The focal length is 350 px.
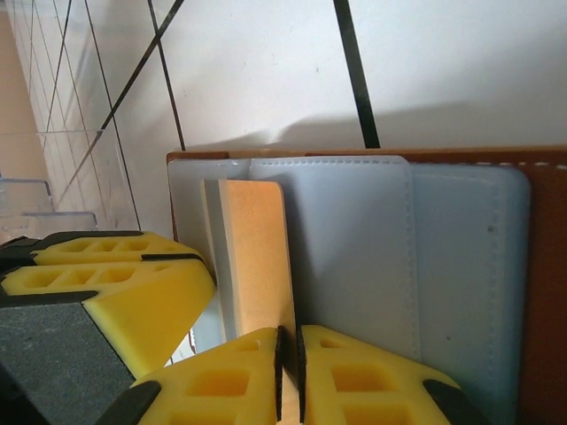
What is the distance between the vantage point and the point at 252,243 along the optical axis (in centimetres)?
10.0

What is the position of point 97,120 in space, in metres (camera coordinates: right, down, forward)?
(-0.143, -0.074, 0.269)

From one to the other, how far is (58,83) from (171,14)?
305mm

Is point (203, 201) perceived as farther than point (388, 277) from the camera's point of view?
Yes

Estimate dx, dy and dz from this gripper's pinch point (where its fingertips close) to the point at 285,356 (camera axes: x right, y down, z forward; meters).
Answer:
(-0.001, 0.003, 0.001)

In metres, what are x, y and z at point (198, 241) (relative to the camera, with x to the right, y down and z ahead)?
(-0.033, 0.010, 0.135)

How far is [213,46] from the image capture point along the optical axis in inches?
4.74

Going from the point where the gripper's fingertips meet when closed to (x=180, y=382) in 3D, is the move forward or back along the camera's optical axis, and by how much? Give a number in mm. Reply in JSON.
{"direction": "back", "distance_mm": 29}

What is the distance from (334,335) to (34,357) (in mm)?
87

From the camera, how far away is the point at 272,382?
0.210ft

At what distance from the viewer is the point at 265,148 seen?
4.29 inches

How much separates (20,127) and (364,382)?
812 mm

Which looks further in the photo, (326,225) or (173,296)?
(173,296)

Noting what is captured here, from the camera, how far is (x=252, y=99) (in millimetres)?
109

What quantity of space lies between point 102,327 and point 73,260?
40mm

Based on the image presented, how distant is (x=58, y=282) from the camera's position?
0.362 feet

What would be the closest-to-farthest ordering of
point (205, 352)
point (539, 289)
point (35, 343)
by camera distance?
point (539, 289) < point (205, 352) < point (35, 343)

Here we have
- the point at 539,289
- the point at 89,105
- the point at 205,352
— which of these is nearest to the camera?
the point at 539,289

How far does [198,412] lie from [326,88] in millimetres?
74

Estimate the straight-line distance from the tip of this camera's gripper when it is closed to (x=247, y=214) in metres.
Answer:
0.04

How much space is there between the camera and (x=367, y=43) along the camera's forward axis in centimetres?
7.4

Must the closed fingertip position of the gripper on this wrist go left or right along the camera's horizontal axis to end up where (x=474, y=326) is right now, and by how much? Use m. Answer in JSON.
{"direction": "right", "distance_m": 0.030}

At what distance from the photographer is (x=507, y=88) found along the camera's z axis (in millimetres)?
56

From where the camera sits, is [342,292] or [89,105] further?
[89,105]

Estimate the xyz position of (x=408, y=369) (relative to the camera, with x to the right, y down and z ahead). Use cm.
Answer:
(2.4, 2.9, 6.6)

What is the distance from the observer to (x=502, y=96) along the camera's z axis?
0.185 ft

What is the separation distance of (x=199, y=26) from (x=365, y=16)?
0.07 meters
